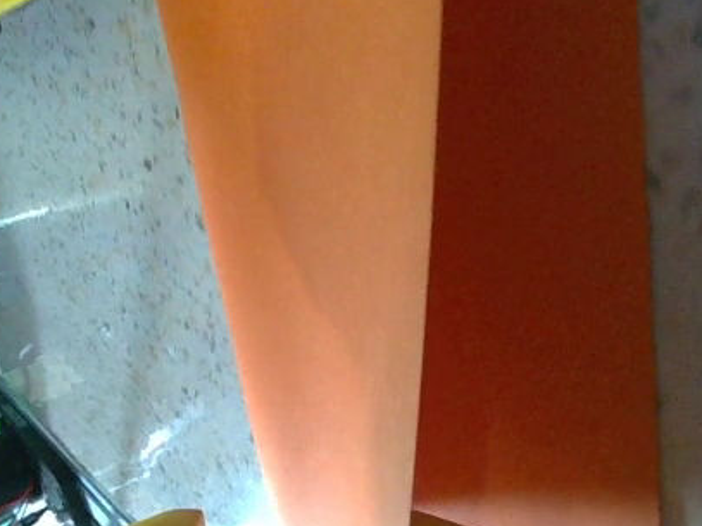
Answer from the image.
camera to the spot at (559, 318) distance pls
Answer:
9.4 centimetres
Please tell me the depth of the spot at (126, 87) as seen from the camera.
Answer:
16.1 centimetres
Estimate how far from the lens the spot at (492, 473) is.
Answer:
11.3 centimetres
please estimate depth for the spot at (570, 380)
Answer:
9.6 centimetres
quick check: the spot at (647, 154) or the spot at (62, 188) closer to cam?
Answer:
The spot at (647, 154)
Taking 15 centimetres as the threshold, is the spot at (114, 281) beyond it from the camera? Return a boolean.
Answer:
True
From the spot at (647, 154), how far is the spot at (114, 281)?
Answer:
18.0 centimetres
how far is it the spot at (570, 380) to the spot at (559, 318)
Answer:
0.9 centimetres
